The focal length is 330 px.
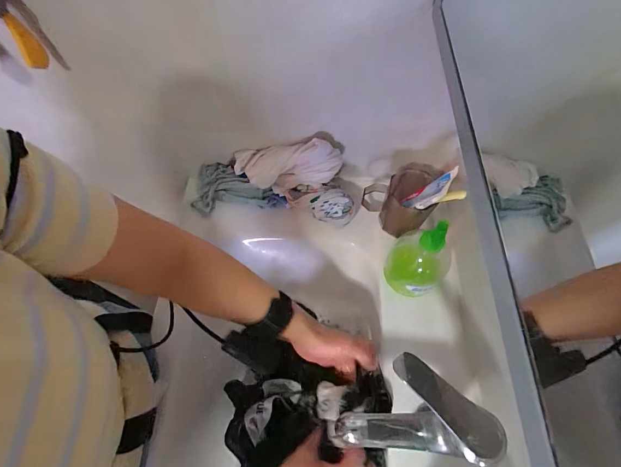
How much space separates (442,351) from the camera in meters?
0.49

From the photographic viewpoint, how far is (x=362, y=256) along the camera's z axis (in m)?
0.57

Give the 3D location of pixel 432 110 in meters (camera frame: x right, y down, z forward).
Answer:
(0.178, -0.180, 0.476)

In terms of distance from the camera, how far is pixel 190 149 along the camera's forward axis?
55.2 cm

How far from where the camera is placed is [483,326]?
482mm

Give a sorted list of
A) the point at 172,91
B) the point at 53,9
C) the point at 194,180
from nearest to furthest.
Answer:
the point at 53,9
the point at 172,91
the point at 194,180

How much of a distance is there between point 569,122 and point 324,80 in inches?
14.11

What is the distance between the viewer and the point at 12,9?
34.7 centimetres

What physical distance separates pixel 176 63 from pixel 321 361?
45.9 centimetres

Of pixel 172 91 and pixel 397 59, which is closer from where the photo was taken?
pixel 397 59

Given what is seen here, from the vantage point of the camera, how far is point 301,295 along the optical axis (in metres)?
0.61

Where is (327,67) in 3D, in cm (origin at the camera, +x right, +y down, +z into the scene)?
(2.2, -22.1, 42.9)

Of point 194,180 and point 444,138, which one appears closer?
point 444,138

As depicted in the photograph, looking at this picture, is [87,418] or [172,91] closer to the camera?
[87,418]

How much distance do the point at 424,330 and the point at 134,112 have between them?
1.838 ft

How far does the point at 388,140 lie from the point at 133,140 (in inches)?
16.42

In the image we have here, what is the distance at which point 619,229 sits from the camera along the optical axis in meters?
0.69

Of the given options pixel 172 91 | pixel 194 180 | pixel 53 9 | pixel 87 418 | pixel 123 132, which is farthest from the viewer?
pixel 194 180

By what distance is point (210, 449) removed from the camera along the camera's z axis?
20.07 inches

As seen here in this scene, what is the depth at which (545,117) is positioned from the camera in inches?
18.38

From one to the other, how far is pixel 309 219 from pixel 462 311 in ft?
0.91

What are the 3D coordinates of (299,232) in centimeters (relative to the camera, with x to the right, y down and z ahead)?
(-2.1, -0.3, 58.0)

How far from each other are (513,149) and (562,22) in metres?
0.20
